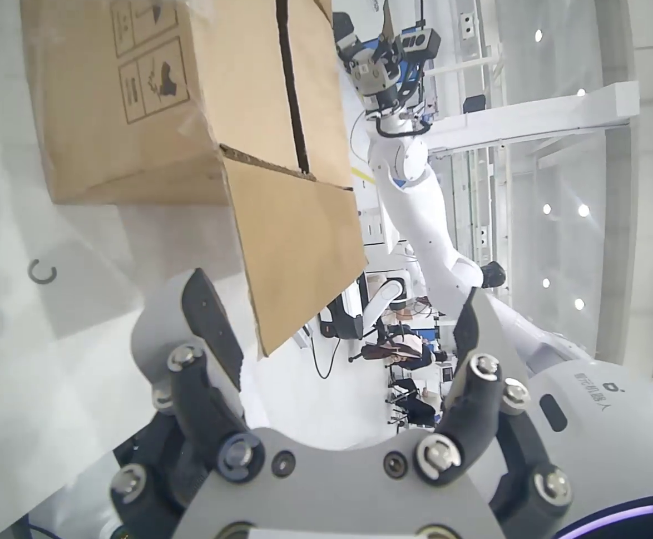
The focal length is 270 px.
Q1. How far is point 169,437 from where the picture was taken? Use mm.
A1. Its depth is about 74 mm.

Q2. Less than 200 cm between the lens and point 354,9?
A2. no

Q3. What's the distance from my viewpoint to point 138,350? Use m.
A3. Close to 0.080 m.

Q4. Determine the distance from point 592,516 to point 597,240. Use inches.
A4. The distance is about 253.8 in.

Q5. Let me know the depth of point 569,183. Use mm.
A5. Estimated at 4781 mm.

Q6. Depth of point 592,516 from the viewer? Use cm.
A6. It's about 22.4 cm away.

